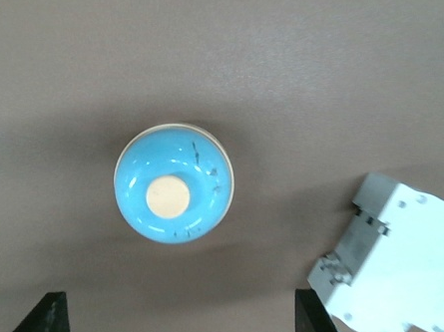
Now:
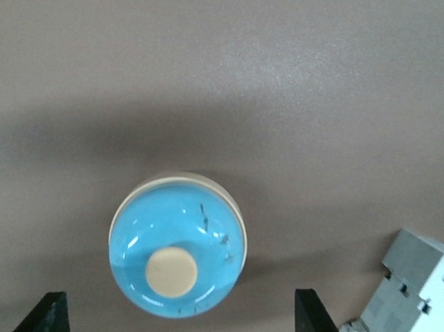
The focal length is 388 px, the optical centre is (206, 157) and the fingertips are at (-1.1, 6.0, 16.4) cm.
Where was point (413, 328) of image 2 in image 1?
[374, 247]
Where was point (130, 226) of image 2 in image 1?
[131, 166]
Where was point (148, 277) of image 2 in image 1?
[148, 201]
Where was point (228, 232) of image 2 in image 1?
[217, 166]
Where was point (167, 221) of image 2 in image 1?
[163, 157]
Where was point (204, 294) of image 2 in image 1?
[196, 221]
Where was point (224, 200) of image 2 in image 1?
[213, 142]
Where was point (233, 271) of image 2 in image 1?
[222, 200]
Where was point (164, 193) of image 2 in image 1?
[160, 135]
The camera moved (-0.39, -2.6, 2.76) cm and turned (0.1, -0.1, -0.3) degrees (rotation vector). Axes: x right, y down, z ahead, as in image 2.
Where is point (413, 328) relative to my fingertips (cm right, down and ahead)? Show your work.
Match in image 1: (374, 247)
Lens distortion: small
Without the rotation = (374, 247) rotated by (-0.1, 0.1, 0.3) degrees = (374, 249)
Shift in y = 249 - 328 = -79 px
Pixels from centre = 249 - 157 = 92 px
Depth = (focal length * move down - pixels from centre * move ahead) / shift = (388 * (-2.6) - 92 * 2.76) / (-79) = (-1008.8 - 253.92) / (-79) = -1262.72 / (-79) = 16.0 cm
Right of the camera ~ 8.7 cm
Down from the camera ~ 7.1 cm
From the fingertips = (right, down, depth) - fingertips = (8.7, 7.1, 16.0) - (-1.1, 6.0, 16.4) = (9.8, 1.1, -0.4) cm
Between the fingers? no
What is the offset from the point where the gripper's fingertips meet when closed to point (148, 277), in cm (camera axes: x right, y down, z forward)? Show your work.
Match in image 1: (148, 201)
Lens distortion: small
Without the rotation = (148, 201) rotated by (-0.1, 0.1, 0.3) degrees = (148, 201)
Shift in y = 201 - 277 = -76 px
Pixels from centre = 201 - 157 = 44 px
Depth = (focal length * move down - pixels from centre * move ahead) / shift = (388 * (-2.6) - 44 * 2.76) / (-76) = (-1008.8 - 121.44) / (-76) = -1130.24 / (-76) = 14.9 cm
Right of the camera = (x - centre x) * depth / focal length = (148 - 206) * 14.9 / 388 = -2.2 cm
Down from the camera = (y - centre y) * depth / focal length = (277 - 157) * 14.9 / 388 = 4.6 cm
From the fingertips = (right, down, depth) - fingertips = (-2.2, 4.6, 14.9) - (-1.1, 6.0, 16.4) = (-1.1, -1.4, -1.5) cm
Between the fingers? maybe
